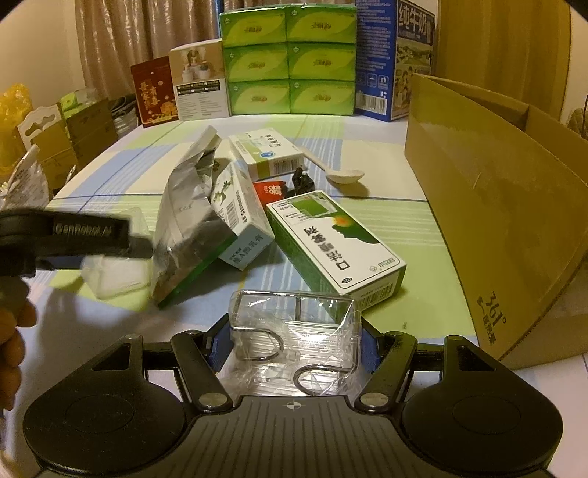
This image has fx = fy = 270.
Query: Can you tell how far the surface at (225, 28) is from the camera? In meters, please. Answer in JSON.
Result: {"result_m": 0.397}
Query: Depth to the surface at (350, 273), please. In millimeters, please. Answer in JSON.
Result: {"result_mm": 169}
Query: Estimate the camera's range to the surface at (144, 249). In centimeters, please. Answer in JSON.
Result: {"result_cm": 17.6}
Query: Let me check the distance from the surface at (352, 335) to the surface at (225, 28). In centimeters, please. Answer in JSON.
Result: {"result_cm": 57.7}
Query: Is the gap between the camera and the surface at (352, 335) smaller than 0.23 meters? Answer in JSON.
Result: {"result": true}
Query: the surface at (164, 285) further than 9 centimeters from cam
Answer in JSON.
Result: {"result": true}
